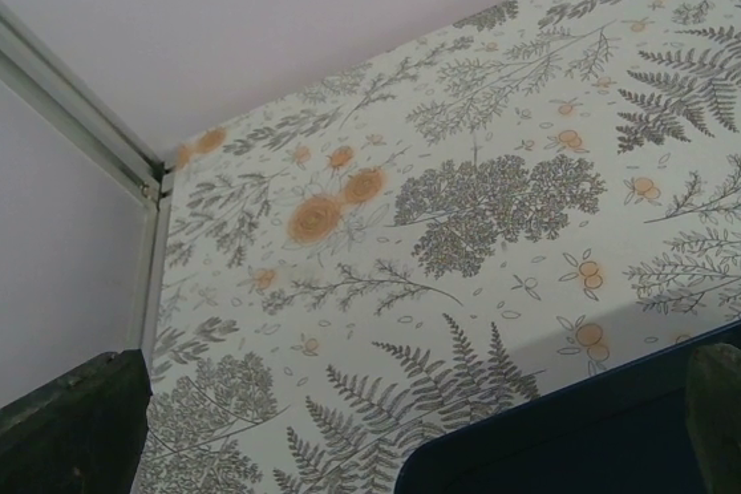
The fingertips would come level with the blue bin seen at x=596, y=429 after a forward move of 109 millimeters.
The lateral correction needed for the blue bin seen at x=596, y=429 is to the right.
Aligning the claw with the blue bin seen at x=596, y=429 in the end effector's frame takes 81 millimeters right and 136 millimeters down.
